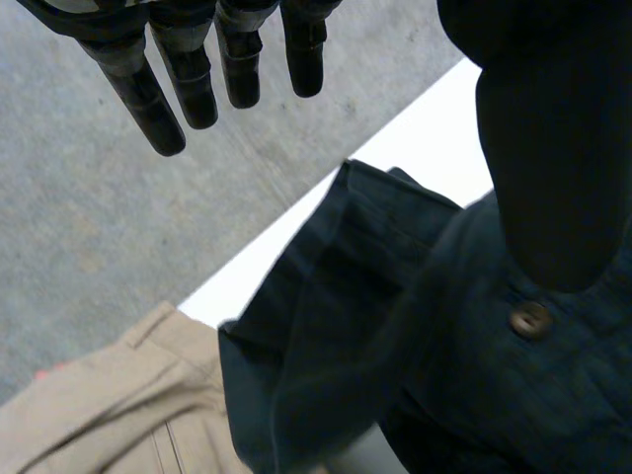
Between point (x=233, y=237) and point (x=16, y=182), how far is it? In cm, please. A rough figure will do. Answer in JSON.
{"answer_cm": 33}
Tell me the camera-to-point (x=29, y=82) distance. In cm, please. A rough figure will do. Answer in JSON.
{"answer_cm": 53}
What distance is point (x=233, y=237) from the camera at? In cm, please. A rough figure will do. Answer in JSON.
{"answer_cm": 70}
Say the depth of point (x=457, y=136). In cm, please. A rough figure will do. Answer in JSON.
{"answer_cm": 63}
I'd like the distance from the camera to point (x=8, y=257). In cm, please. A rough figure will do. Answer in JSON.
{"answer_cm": 56}
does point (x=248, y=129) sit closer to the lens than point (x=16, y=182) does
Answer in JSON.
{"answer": false}
